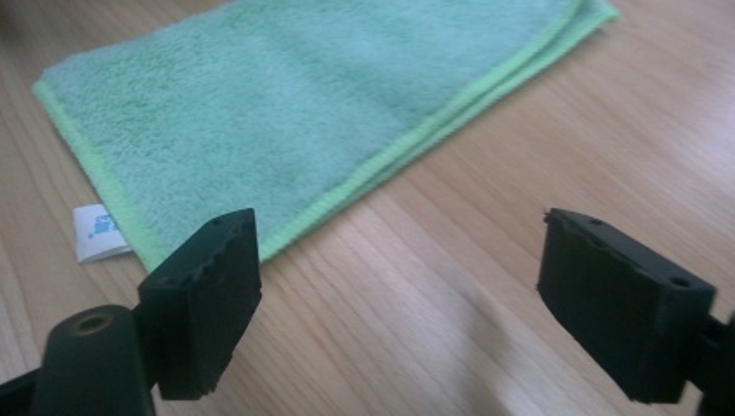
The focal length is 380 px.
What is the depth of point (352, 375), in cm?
11.8
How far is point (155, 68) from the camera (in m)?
0.18
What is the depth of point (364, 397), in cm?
11.5
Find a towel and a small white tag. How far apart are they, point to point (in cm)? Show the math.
Towel: at (266, 106), depth ≈ 16.4 cm
Small white tag: at (101, 241), depth ≈ 13.8 cm
Offset in the image plane ≈ 7.9 cm
Depth offset = 16.4 − 13.8 = 2.6 cm
Straight-line distance = √(offset in the image plane² + depth offset²) = √(7.9² + 2.6²) = 8.3 cm
